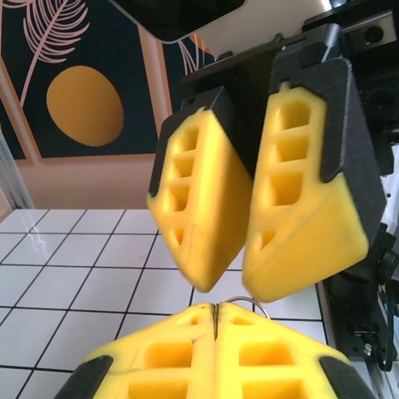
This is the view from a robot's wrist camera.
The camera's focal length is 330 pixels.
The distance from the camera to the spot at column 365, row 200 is 3.7 inches.
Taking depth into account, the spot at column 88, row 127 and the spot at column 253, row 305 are 21.2 inches apart.
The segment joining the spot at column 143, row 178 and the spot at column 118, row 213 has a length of 4.2 inches.
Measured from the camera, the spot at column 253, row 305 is 20.0 inches away.
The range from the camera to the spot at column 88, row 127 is 30.1 inches.
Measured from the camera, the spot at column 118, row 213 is 30.3 inches away.
